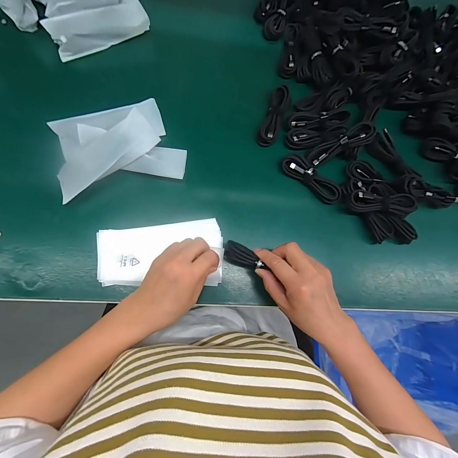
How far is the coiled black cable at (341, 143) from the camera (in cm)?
38.6
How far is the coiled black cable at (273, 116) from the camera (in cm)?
40.3
